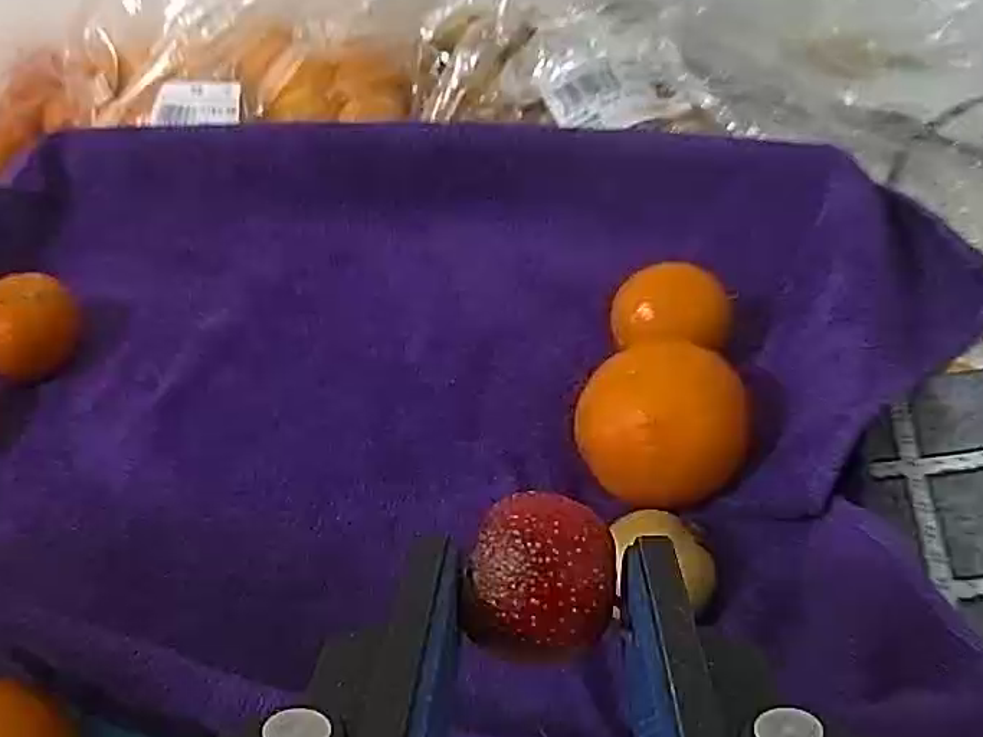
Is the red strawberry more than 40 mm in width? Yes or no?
No

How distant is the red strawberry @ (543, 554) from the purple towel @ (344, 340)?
Approx. 176 mm

